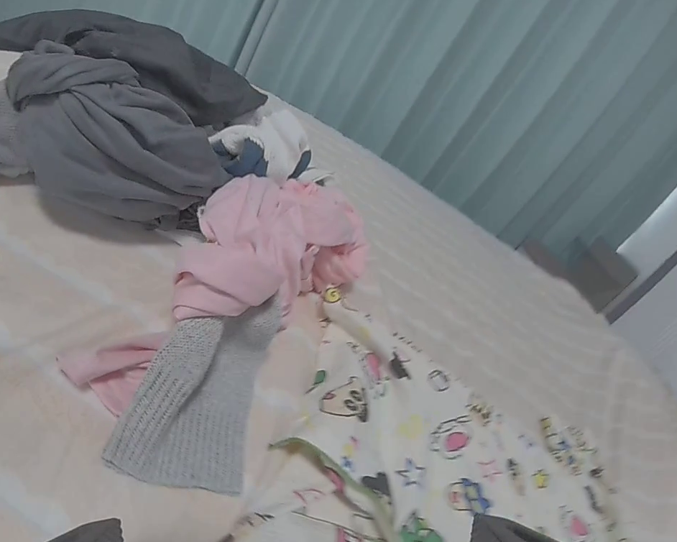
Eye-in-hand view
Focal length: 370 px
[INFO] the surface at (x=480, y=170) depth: 143 cm
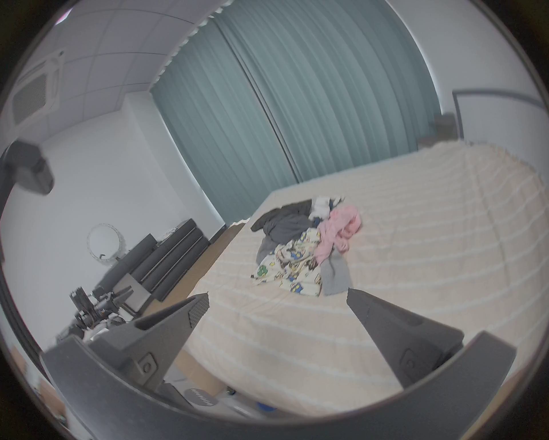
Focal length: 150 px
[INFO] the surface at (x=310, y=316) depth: 36 cm
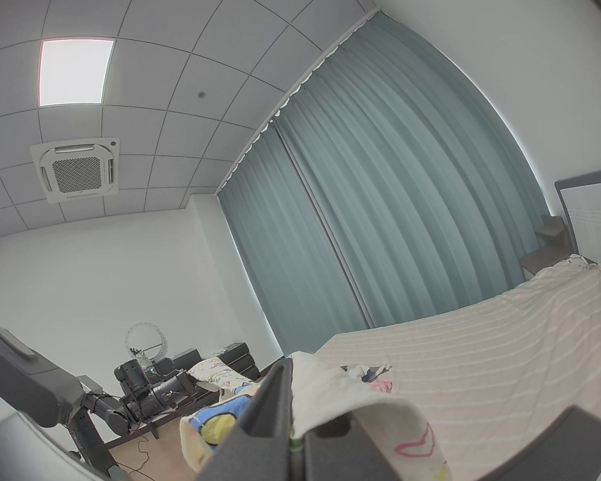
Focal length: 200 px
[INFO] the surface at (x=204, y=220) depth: 288 cm
